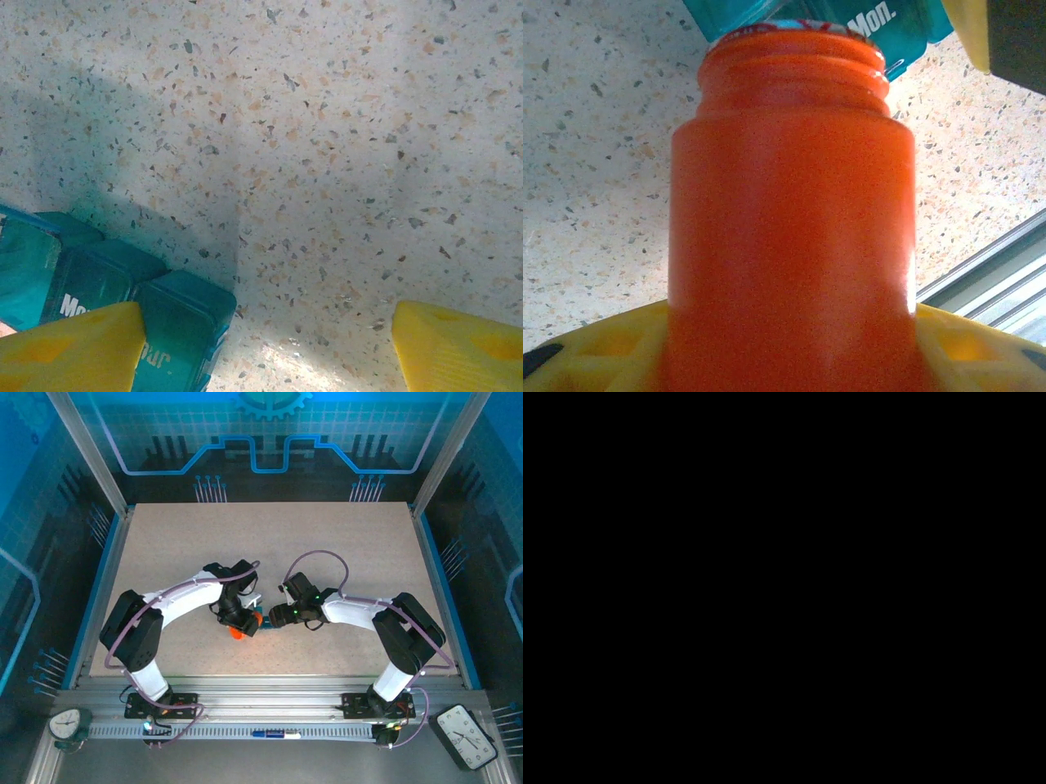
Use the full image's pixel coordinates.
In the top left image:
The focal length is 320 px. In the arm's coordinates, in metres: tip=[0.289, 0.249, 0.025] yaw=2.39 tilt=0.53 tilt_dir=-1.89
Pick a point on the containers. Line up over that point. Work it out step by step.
Containers: pixel (175, 315)
Where the gripper would land: (277, 302)
Offset right in the picture ~ -0.028 m
Offset up in the picture ~ 0.000 m
Picture right, in the arm's axes = (cos(yaw), sin(yaw)) = (cos(2.39), sin(2.39)) = (-0.731, 0.683)
Picture up, in the arm's axes = (-sin(yaw), cos(yaw)) = (-0.683, -0.731)
Move = offset right * picture right + offset up * picture up = -0.028 * (-0.731, 0.683) + 0.000 * (-0.683, -0.731) = (0.020, -0.019) m
New position = tip + move = (0.289, 0.249) + (0.020, -0.019) = (0.309, 0.230) m
Length of the move = sqrt(0.020**2 + (-0.019)**2) = 0.028 m
Lined up already (within 0.02 m)? 0.028 >= 0.02, so no
